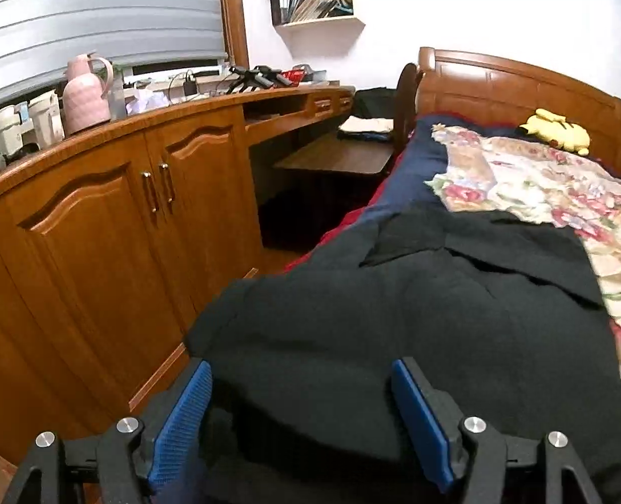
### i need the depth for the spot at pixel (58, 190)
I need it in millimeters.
~404 mm

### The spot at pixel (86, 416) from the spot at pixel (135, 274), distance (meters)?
~0.357 m

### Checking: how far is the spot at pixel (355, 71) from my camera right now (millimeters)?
~1752 mm

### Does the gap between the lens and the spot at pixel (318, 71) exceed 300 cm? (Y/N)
N

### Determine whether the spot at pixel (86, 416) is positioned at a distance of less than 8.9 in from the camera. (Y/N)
N

